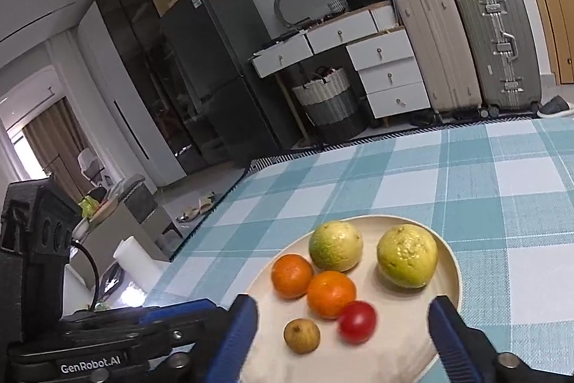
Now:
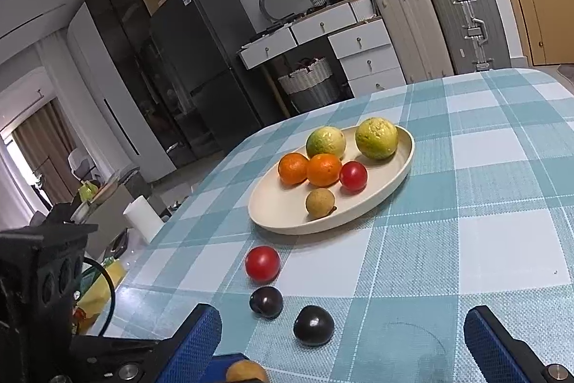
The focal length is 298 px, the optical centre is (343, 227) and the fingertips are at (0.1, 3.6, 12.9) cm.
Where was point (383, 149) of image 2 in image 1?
[414, 280]
